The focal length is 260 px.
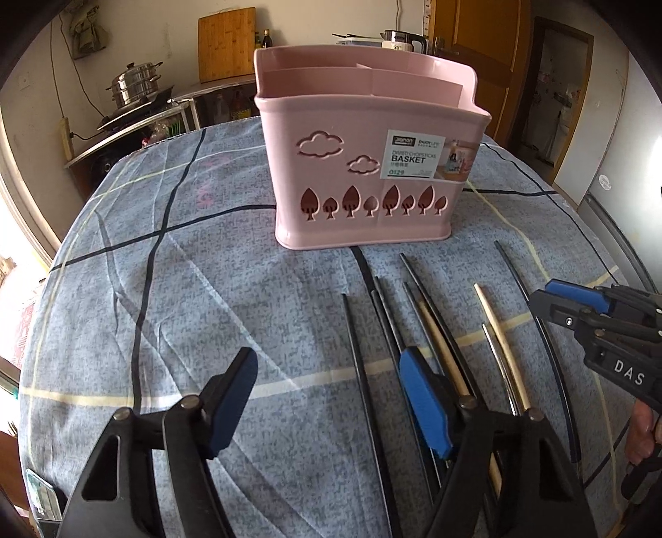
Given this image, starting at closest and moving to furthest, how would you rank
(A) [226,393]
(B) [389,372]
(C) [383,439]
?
(A) [226,393] < (C) [383,439] < (B) [389,372]

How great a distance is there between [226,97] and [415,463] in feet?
4.917

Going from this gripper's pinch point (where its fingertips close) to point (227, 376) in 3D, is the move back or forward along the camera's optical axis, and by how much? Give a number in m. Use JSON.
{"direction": "back", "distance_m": 0.043}

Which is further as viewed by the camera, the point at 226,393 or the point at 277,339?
the point at 277,339

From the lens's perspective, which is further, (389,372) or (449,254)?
(449,254)

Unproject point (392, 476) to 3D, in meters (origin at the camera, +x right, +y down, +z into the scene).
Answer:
(0.032, 0.095, 0.097)

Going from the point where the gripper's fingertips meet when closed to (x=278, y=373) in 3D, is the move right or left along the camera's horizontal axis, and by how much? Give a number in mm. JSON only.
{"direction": "left", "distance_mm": 26}

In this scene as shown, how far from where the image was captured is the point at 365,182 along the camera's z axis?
151 millimetres

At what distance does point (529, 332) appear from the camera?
0.139 m

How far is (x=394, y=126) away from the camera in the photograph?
11.8 centimetres

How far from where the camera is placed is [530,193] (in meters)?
0.255

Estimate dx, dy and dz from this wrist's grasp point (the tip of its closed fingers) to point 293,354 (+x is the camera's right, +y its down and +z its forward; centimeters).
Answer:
(-1.8, 0.4, 0.5)

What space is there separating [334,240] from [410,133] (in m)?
0.094

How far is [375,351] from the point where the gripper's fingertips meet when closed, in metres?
0.028

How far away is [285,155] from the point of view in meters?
0.131

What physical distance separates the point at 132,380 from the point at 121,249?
0.457ft

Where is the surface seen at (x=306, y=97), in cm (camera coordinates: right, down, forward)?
(-1.0, -9.3, 10.1)

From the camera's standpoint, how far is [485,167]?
0.282m

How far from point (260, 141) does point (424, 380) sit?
1.150 ft

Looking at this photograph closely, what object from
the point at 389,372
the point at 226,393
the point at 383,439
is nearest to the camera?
the point at 226,393

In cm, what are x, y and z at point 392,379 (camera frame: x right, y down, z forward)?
(3.5, 5.1, 12.8)

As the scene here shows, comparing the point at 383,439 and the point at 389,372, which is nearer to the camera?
the point at 383,439

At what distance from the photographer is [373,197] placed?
16.3 centimetres

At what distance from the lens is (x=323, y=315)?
0.151 metres

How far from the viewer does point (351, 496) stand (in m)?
0.091

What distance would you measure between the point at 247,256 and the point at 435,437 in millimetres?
163

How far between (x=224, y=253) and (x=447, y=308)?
164 mm
